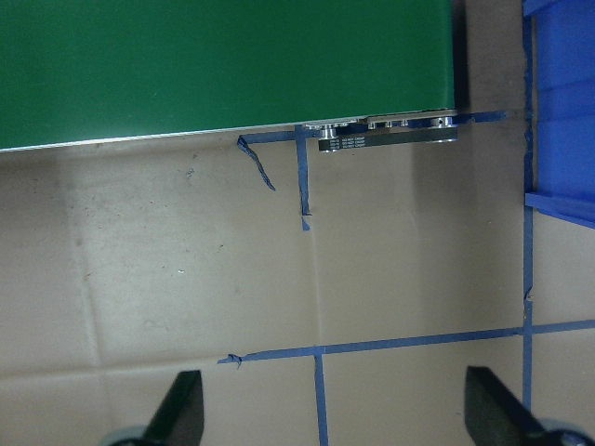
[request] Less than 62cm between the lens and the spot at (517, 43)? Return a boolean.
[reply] True
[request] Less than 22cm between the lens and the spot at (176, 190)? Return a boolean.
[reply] False
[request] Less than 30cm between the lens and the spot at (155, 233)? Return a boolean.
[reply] False
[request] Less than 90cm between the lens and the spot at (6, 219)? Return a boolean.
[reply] True
